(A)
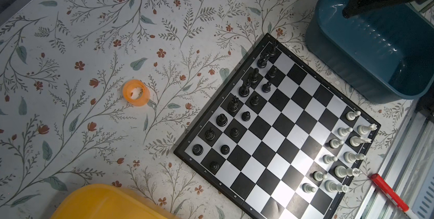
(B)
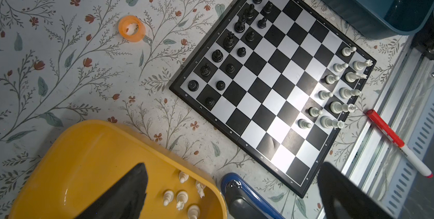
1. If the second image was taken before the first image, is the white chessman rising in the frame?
No.
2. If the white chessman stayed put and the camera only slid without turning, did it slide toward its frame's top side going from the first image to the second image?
No.
